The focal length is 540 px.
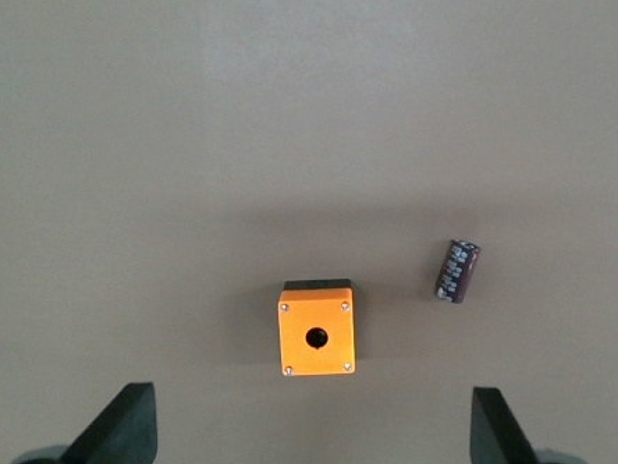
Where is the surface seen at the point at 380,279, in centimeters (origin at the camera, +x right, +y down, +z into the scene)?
(7.8, 5.1, 58.2)

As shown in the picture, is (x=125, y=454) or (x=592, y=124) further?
(x=592, y=124)

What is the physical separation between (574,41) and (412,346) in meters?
0.363

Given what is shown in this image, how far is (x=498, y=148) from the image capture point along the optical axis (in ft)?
1.773

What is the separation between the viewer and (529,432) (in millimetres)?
615

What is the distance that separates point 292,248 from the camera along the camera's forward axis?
579mm

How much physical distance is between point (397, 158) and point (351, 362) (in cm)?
21.1

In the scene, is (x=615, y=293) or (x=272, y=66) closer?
(x=272, y=66)

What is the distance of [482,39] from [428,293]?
27.0cm

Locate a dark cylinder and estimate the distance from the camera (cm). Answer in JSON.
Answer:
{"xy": [458, 268], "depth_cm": 54.9}

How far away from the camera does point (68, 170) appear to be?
0.573 meters

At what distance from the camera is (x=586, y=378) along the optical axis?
595 millimetres

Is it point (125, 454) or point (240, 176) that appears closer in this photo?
point (125, 454)

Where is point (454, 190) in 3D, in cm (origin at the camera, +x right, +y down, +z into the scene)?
(15.3, -4.4, 55.4)

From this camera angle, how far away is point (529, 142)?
53.7cm

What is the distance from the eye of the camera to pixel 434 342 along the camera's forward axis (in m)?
0.595

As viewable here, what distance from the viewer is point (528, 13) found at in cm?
50.7

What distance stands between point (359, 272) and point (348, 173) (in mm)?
108
